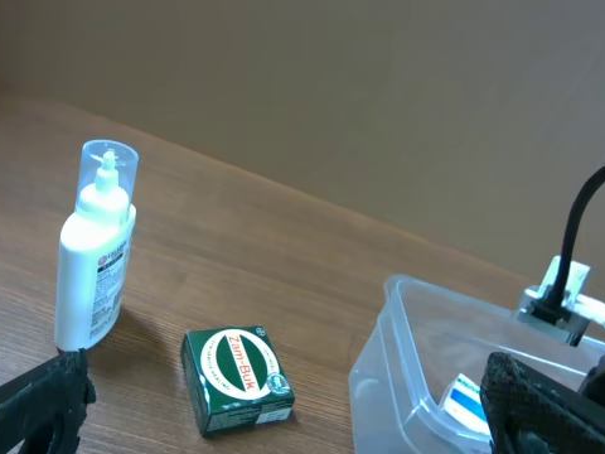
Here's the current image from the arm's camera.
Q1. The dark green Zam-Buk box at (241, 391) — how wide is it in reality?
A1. approx. 6.3 centimetres

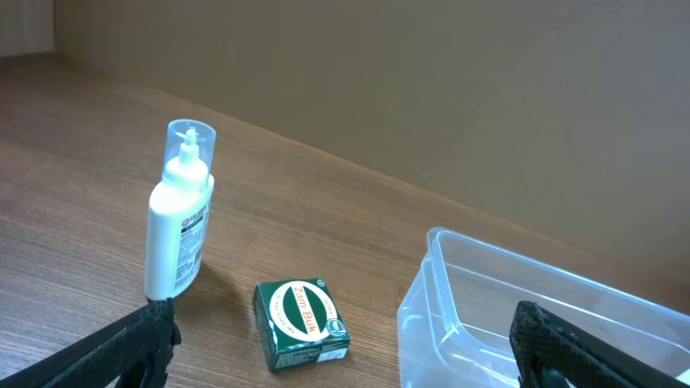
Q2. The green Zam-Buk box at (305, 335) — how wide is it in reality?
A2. approx. 6.3 centimetres

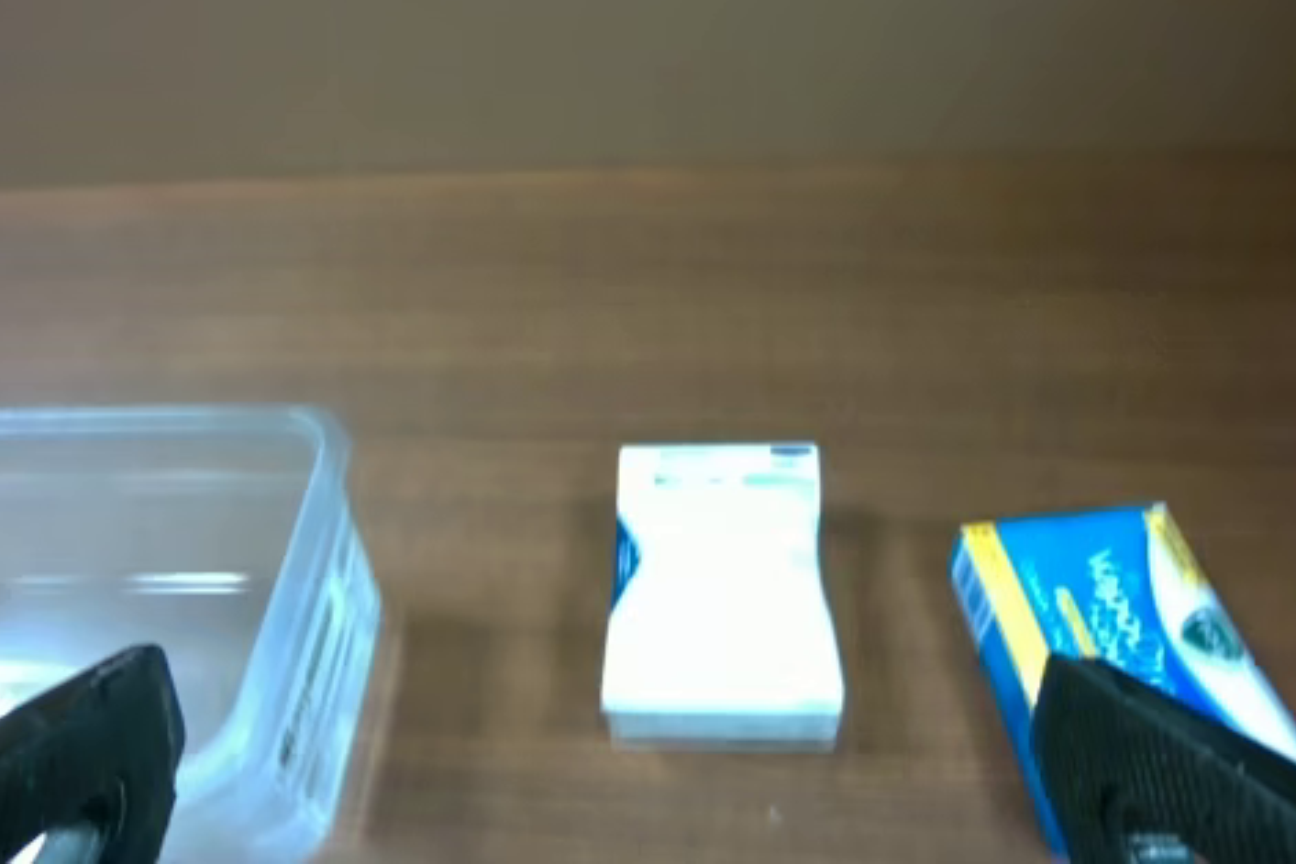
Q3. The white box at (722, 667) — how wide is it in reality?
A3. approx. 7.4 centimetres

